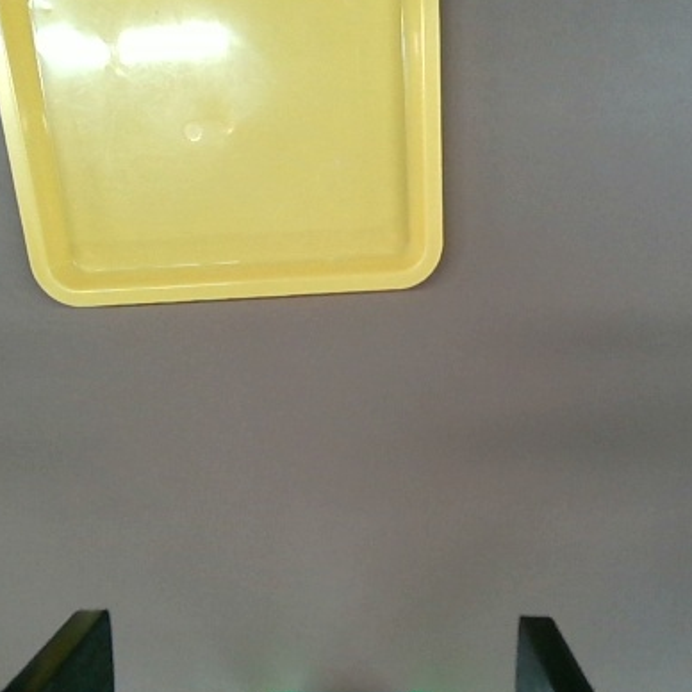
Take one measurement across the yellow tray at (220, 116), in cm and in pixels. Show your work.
Actual size ≈ 33.5 cm
Opposite edges: (4, 127), (441, 121)
Apparent size = √((441 - 4)² + (127 - 121)²) = 437 px
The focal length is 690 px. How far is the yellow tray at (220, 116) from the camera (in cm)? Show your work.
Depth = focal length · actual size / apparent size = 690 · 33.5 / 437 = 52.9 cm
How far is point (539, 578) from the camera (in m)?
0.680
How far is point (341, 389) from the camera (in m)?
0.618
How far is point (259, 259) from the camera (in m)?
0.584
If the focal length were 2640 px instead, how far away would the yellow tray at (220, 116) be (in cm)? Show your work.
Depth = focal length · actual size / apparent size = 2640 · 33.5 / 437 = 202.4 cm
